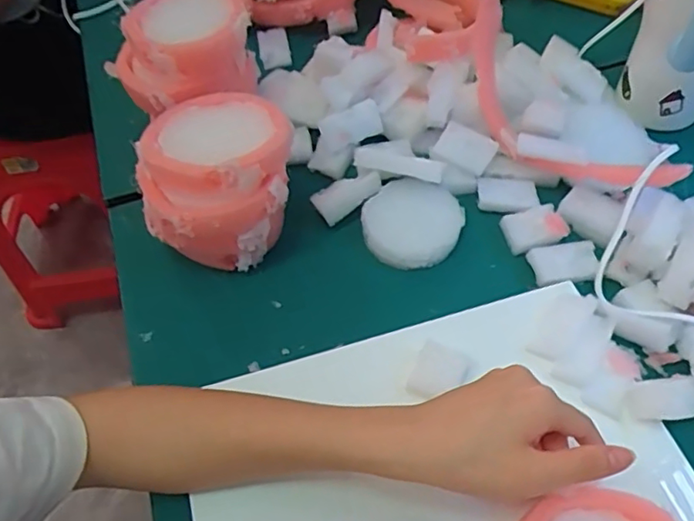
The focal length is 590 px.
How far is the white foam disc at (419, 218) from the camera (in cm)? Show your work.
Endpoints: (361, 223), (465, 223)
True size: about 8.4 cm
Size in the image = 465 - 361 = 104 px
Distance from the camera = focal length * true size / size in the image = 590 * 8.4 / 104 = 47.7 cm
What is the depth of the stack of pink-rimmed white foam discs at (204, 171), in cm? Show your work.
Endpoints: (224, 92), (224, 270)
True size: about 13.7 cm
Size in the image = 270 - 92 = 178 px
Distance from the camera = focal length * true size / size in the image = 590 * 13.7 / 178 = 45.4 cm
